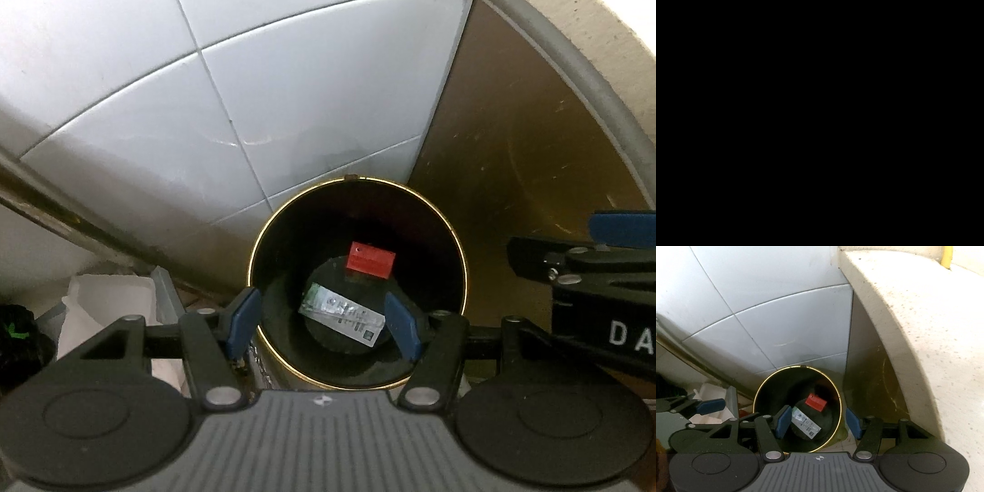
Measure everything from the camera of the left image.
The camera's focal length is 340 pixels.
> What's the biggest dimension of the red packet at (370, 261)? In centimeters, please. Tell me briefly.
Looks like 6.5 cm.
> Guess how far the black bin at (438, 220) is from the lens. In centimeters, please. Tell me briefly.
Close to 36.1 cm.
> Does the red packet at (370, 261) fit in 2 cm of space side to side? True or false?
false
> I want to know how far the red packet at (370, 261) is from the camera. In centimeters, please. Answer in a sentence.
That's 46.8 cm.
